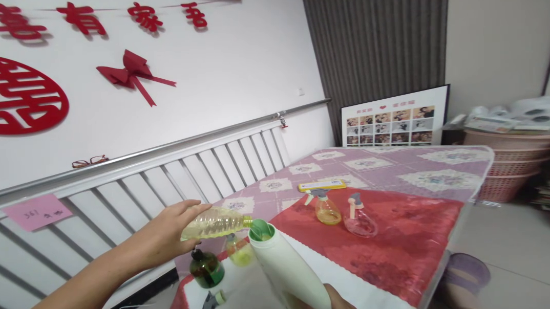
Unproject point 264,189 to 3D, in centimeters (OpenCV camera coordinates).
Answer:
(-7.0, 28.0, 97.9)

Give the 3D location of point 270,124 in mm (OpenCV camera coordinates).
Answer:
(-43, -284, 1219)

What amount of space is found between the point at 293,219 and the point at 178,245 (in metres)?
0.545

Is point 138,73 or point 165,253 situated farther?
point 138,73

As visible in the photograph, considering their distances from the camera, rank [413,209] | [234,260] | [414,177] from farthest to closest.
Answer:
[414,177] → [413,209] → [234,260]

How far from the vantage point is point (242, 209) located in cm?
79.3

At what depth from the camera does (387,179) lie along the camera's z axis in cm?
88.7

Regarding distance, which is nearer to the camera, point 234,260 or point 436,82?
point 234,260

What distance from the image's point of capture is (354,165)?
3.575 feet

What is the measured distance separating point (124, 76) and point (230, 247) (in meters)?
0.999

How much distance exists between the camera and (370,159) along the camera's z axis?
1.137 meters

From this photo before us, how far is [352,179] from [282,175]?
41.0 centimetres

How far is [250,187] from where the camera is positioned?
103.6 cm

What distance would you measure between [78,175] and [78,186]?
0.066m

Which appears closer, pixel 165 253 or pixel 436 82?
pixel 165 253

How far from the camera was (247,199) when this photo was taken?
88.6cm

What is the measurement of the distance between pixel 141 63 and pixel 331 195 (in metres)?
1.154

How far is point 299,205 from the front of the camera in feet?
2.497

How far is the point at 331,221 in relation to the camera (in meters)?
0.612

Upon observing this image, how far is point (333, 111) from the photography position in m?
1.738

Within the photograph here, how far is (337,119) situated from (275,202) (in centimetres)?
130.7

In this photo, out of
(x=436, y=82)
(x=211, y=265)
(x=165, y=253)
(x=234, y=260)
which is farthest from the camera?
(x=436, y=82)

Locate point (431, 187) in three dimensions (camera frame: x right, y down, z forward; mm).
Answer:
(574, 174, 770)
